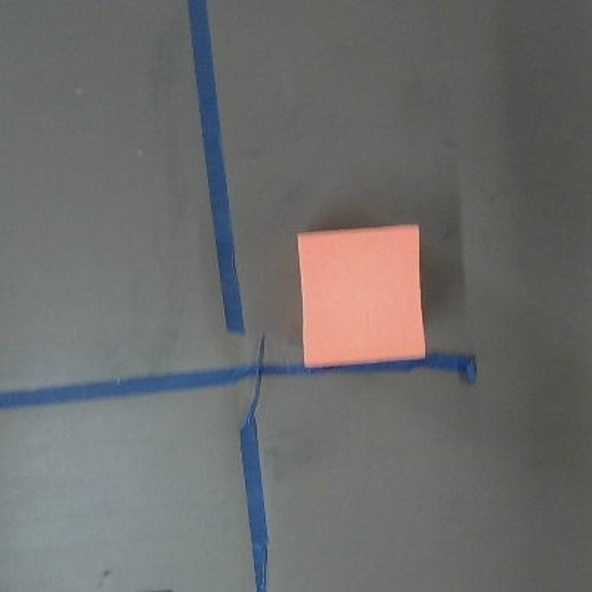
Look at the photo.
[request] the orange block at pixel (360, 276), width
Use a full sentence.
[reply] To fit around the orange block at pixel (360, 276), the fingers should spread 0.056 m.
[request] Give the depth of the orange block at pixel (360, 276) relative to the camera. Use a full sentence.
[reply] The orange block at pixel (360, 276) appears at a camera distance of 0.328 m.
